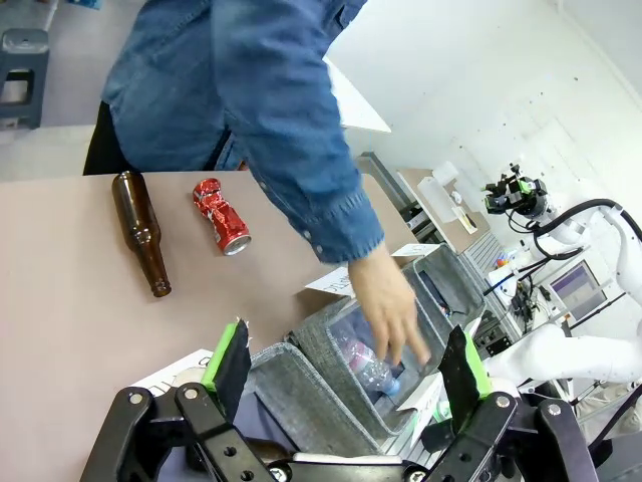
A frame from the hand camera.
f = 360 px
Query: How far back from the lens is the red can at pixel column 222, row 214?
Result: about 587 mm
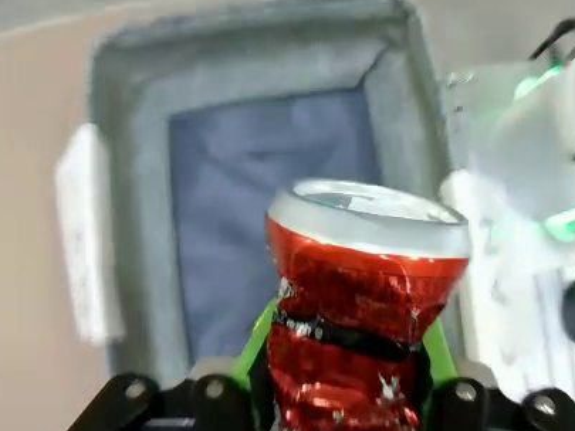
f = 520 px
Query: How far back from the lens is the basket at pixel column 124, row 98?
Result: about 370 mm
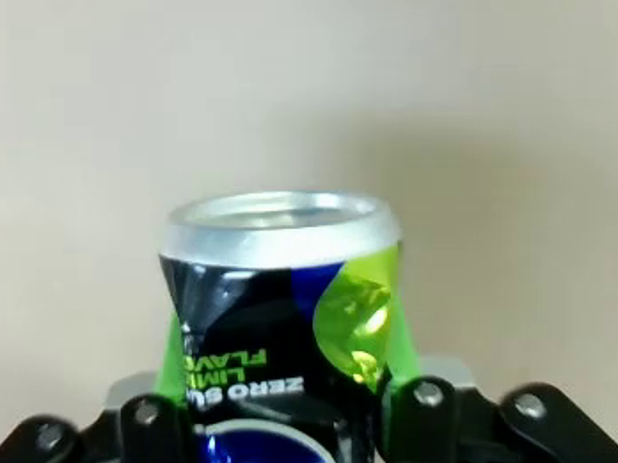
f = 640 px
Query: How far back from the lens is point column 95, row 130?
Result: about 257 mm
